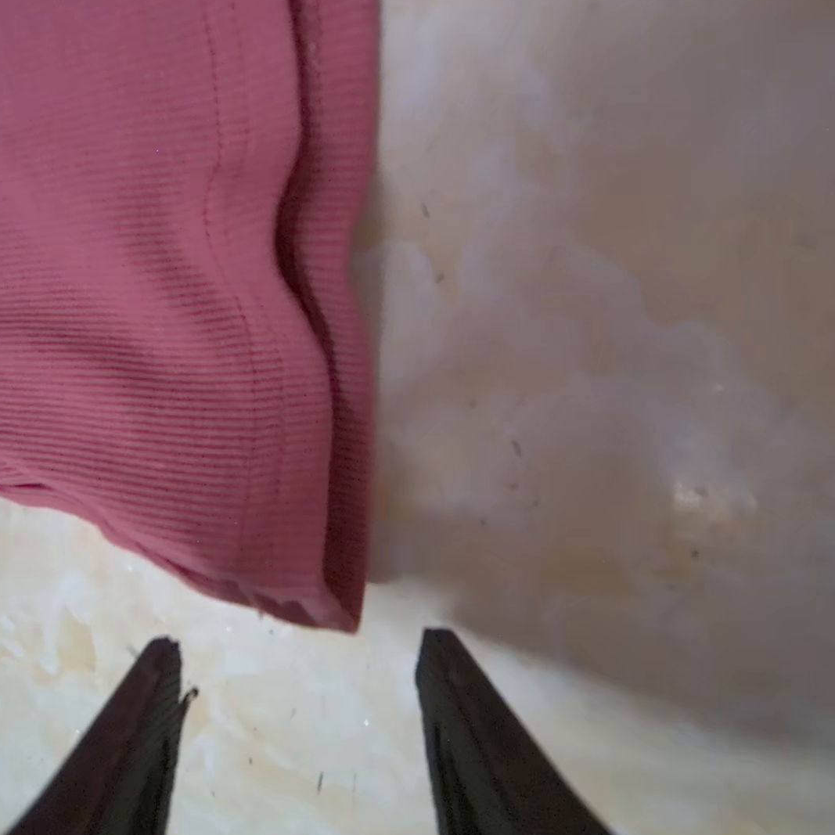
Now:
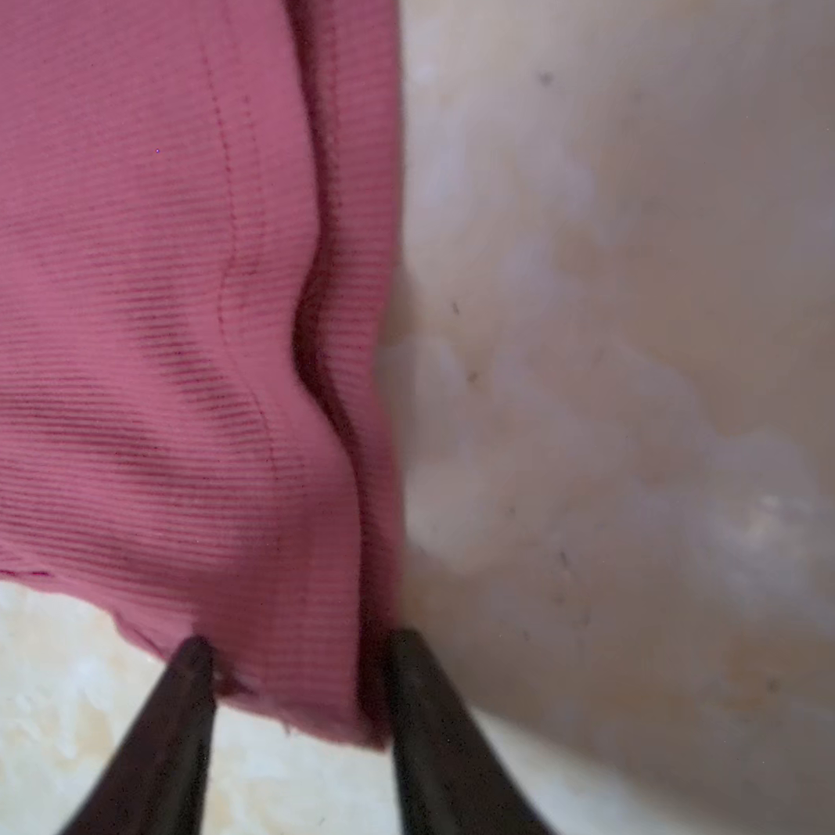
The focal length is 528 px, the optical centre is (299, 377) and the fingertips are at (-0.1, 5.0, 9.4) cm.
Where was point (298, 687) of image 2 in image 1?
[271, 578]
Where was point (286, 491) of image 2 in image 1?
[264, 392]
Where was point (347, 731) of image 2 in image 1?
[318, 617]
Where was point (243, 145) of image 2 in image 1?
[229, 51]
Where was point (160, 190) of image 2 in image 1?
[148, 97]
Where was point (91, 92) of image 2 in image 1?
out of view
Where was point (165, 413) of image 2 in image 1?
[150, 320]
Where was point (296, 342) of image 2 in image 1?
[277, 242]
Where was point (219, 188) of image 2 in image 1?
[206, 95]
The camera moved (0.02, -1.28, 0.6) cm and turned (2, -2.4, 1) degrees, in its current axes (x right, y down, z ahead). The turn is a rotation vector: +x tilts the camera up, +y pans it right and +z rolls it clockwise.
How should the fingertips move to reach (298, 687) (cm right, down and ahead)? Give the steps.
Same point in image 1: (271, 578)
Lens distortion: small
Without the rotation = (271, 578) rotated by (-2, 2.4, -1) degrees = (297, 599)
Parallax in y = 599 - 687 = -88 px
Pixels from centre = 599 - 377 = 222 px
Depth = (focal length * move down - pixels from centre * move ahead) / parallax = (528 * (-1.28) - 222 * 0.6) / (-88) = (-675.84 - 133.2) / (-88) = -809.04 / (-88) = 9.2 cm
Right of the camera: about 0.0 cm
Down from the camera: about 5.1 cm
Offset = (right, down, depth) - fingertips = (0.0, 5.1, 9.2) - (-0.1, 5.0, 9.4) = (0.1, 0.1, -0.2) cm
Would the fingertips close on that exact spot? yes
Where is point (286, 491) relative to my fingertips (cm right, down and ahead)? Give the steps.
Same point in image 1: (264, 392)
Lens distortion: small
Without the rotation = (264, 392) rotated by (-2, 2.4, -1) degrees = (287, 411)
Parallax in y = 411 - 491 = -80 px
Pixels from centre = 411 - 377 = 34 px
Depth = (focal length * move down - pixels from centre * move ahead) / parallax = (528 * (-1.28) - 34 * 0.6) / (-80) = (-675.84 - 20.4) / (-80) = -696.24 / (-80) = 8.7 cm
Right of the camera = (x - centre x) * depth / focal length = (286 - 299) * 8.7 / 528 = -0.2 cm
Down from the camera = (y - centre y) * depth / focal length = (491 - 377) * 8.7 / 528 = 1.9 cm
Offset = (right, down, depth) - fingertips = (-0.2, 1.9, 8.7) - (-0.1, 5.0, 9.4) = (-0.1, -3.1, -0.7) cm
Would the fingertips close on that exact spot? no
